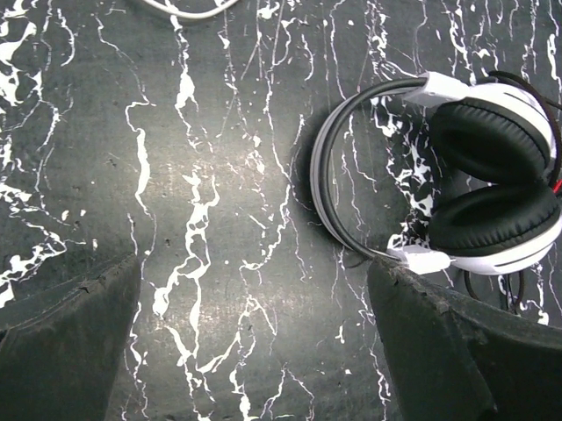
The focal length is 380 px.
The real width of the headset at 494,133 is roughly 19 cm.
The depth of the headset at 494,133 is 29 cm.
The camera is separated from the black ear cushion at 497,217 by 29 cm.
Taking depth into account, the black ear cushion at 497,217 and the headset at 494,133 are 7 cm apart.
